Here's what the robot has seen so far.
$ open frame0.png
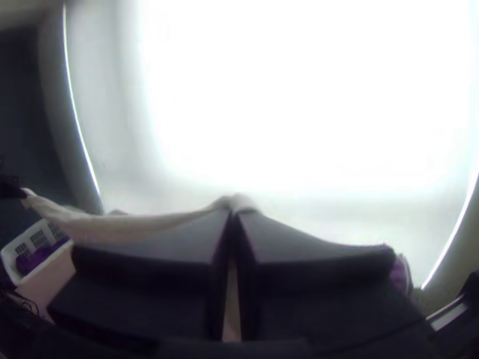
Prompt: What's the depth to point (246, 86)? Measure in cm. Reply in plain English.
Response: I'd say 65.7 centimeters.

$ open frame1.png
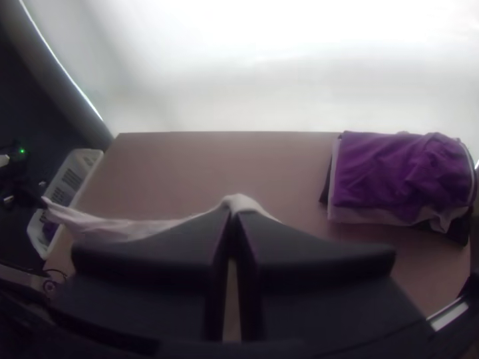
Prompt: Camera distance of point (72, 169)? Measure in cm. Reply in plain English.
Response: About 102.5 centimeters.

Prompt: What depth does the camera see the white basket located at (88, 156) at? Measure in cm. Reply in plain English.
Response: Looks like 91.6 centimeters.

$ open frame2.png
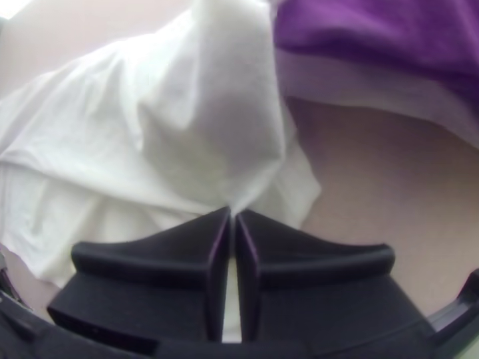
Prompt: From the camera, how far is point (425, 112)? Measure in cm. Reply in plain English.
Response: About 10.1 centimeters.

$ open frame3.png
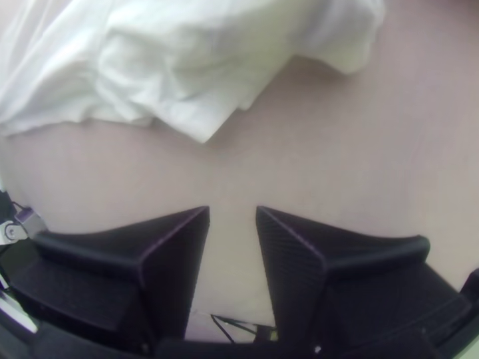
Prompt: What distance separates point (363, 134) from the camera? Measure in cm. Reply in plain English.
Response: Estimated at 13.9 centimeters.

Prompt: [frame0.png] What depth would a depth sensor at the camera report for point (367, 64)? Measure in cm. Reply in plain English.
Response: Depth: 49.6 centimeters.

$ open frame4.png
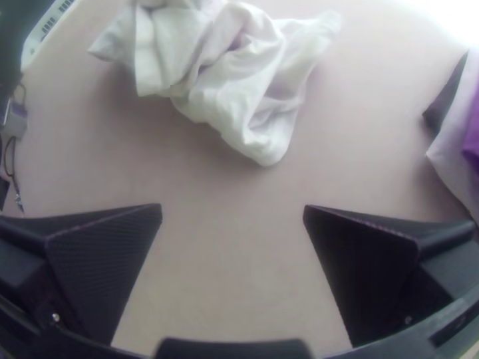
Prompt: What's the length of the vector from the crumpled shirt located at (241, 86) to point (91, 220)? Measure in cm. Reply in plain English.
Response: They're about 14.3 centimeters apart.

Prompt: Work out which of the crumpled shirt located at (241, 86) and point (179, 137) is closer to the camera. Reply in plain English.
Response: Closer: the crumpled shirt located at (241, 86)

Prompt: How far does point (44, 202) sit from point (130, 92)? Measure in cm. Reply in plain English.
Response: Around 25.7 centimeters, point to point.

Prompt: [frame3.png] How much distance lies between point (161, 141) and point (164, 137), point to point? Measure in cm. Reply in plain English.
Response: It's about 0.5 centimeters.

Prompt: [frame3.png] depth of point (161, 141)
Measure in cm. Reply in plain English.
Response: Point (161, 141) sits about 18.2 centimeters away.

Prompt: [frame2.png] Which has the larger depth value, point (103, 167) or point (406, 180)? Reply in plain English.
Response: Point (103, 167) is further.

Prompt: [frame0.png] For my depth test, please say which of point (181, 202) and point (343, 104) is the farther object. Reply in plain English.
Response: Point (181, 202) is deeper.

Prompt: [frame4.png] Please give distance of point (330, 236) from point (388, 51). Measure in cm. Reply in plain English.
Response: I'd say 24.0 centimeters.

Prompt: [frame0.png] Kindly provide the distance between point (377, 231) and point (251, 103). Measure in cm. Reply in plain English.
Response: 63.6 centimeters or so.

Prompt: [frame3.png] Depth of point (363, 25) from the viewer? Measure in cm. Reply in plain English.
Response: Looks like 9.9 centimeters.

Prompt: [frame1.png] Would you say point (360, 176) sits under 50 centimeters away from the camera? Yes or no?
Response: yes

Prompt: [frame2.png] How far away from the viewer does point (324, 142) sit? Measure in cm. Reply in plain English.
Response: About 13.8 centimeters.

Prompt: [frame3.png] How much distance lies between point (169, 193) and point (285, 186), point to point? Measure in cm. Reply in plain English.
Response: Around 10.9 centimeters, point to point.

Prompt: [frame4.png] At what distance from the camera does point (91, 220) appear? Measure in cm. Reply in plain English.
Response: It's 5.9 centimeters away.

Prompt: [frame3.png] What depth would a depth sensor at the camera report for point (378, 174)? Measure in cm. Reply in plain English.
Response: It's about 15.2 centimeters away.

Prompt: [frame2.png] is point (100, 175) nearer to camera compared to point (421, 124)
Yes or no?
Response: no

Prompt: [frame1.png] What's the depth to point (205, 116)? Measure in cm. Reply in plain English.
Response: About 83.7 centimeters from the camera.

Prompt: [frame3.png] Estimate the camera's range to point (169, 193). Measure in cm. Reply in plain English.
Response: About 21.4 centimeters.

